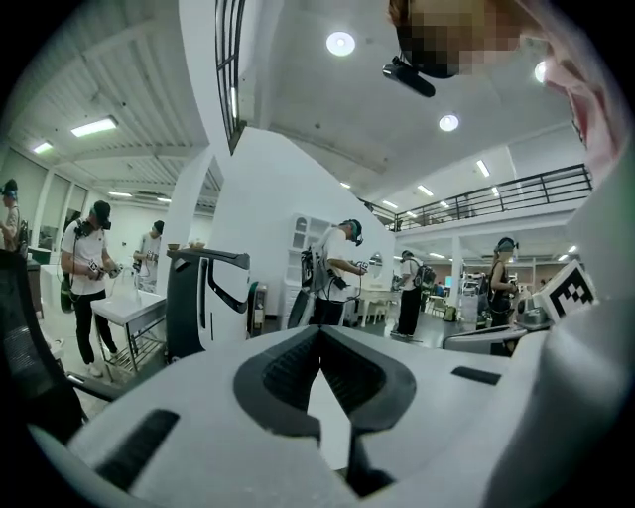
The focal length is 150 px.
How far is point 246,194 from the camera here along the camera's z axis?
2323 mm

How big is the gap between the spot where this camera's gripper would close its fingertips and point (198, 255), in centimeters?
124.4

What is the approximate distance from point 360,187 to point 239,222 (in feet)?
23.013

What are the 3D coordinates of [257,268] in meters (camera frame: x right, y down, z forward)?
(-0.956, 0.262, 2.315)

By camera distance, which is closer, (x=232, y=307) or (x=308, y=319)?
(x=232, y=307)

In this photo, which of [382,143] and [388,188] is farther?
[388,188]

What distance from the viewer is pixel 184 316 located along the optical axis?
862mm

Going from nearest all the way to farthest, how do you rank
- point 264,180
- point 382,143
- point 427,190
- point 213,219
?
point 213,219 → point 264,180 → point 382,143 → point 427,190

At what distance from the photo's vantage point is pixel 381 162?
18.307 ft

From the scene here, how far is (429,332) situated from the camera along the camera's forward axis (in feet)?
7.838

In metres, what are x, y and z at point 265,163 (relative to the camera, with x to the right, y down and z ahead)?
(-0.949, -1.659, 2.454)

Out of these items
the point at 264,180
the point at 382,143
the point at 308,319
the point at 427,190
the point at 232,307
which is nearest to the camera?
the point at 232,307

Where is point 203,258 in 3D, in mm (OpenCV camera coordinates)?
(-848, 47, 969)

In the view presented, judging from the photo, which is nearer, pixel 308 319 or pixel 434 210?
pixel 308 319

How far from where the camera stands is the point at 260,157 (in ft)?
7.962

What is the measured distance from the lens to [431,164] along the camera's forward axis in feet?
15.411

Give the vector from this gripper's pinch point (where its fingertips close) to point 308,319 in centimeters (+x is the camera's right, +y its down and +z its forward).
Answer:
(-8.1, 53.6, 111.7)

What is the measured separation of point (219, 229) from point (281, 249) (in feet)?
3.507

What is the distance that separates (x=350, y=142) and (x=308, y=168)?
373.4 centimetres

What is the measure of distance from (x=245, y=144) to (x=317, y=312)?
313.2 cm

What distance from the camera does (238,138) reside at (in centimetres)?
236.9

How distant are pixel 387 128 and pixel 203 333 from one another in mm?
6649

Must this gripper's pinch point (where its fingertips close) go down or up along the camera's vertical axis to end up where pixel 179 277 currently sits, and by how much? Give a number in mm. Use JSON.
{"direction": "down", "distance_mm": 137}

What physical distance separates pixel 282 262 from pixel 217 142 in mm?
2056

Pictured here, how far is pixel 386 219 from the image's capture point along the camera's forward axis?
19.526ft

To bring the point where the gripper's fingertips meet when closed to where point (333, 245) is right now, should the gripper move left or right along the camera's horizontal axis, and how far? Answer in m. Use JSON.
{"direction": "right", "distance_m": 0.135}

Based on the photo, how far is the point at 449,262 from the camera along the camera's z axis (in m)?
5.285
